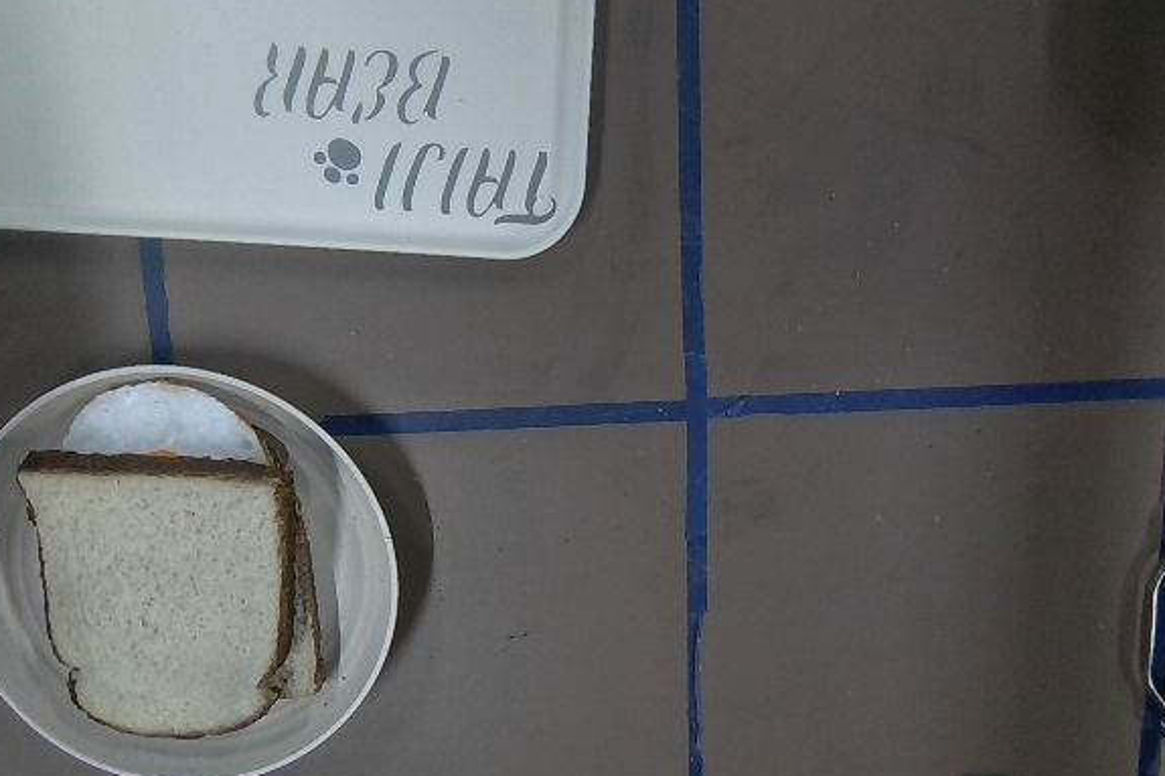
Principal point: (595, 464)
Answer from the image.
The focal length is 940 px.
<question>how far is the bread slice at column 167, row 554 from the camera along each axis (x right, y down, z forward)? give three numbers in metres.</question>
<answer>(-0.187, 0.039, 0.411)</answer>
